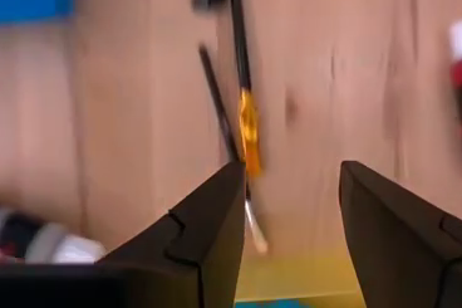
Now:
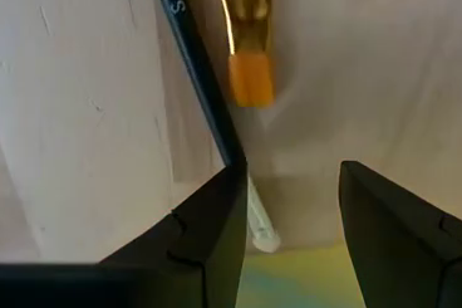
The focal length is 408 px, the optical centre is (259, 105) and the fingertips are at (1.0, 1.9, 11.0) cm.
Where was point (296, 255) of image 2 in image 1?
[282, 259]
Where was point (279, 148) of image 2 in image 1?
[267, 198]
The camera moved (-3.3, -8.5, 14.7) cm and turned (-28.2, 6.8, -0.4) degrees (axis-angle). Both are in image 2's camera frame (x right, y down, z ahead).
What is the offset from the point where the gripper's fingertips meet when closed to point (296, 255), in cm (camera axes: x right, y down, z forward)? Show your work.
Same point in image 1: (282, 259)
Lens distortion: small
Without the rotation = (282, 259) rotated by (28.2, -6.8, 0.4) degrees = (232, 51)
Shift in y = 51 - 255 = -204 px
Pixels from centre = 51 - 105 = -54 px
Depth = (focal length * move down - pixels from centre * move ahead) / shift = (408 * (-8.5) - (-54) * 14.7) / (-204) = (-3468 - (-793.8)) / (-204) = -2674.2 / (-204) = 13.1 cm
Right of the camera = (x - centre x) * depth / focal length = (296 - 259) * 13.1 / 408 = 1.2 cm
Down from the camera = (y - centre y) * depth / focal length = (255 - 105) * 13.1 / 408 = 4.8 cm
Offset = (right, down, depth) - fingertips = (1.2, 4.8, 13.1) - (1.0, 1.9, 11.0) = (0.2, 2.9, 2.1) cm
Between the fingers? no
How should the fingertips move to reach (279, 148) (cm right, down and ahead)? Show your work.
Same point in image 1: (267, 198)
Lens distortion: small
Without the rotation = (267, 198) rotated by (28.2, -6.8, 0.4) degrees = (217, -7)
Shift in y = -7 - 148 = -155 px
Pixels from centre = -7 - 105 = -112 px
Depth = (focal length * move down - pixels from centre * move ahead) / shift = (408 * (-8.5) - (-112) * 14.7) / (-155) = (-3468 - (-1646.4)) / (-155) = -1821.6 / (-155) = 11.8 cm
Right of the camera = (x - centre x) * depth / focal length = (279 - 259) * 11.8 / 408 = 0.6 cm
Down from the camera = (y - centre y) * depth / focal length = (148 - 105) * 11.8 / 408 = 1.2 cm
Offset = (right, down, depth) - fingertips = (0.6, 1.2, 11.8) - (1.0, 1.9, 11.0) = (-0.4, -0.7, 0.8) cm
Between the fingers? maybe
